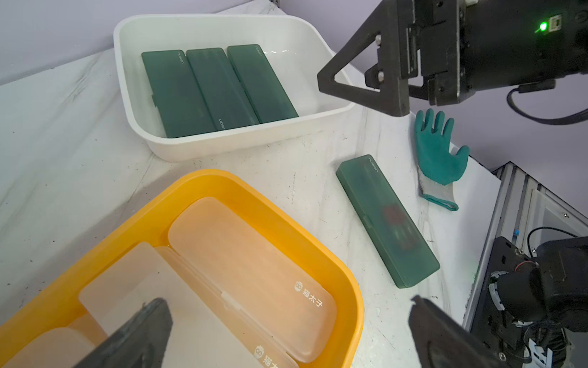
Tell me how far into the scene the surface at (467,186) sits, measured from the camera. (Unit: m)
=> I'd estimate 0.490 metres.
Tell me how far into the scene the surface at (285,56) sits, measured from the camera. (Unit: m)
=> I'd estimate 0.528 metres.
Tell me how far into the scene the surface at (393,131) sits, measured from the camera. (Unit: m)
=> I'd estimate 0.515 metres.
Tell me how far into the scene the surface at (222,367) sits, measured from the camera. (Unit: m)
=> I'd estimate 0.225 metres.
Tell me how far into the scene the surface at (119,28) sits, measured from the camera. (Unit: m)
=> I'd estimate 0.357 metres.
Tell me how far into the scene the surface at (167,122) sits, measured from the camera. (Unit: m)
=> I'd estimate 0.355 metres.
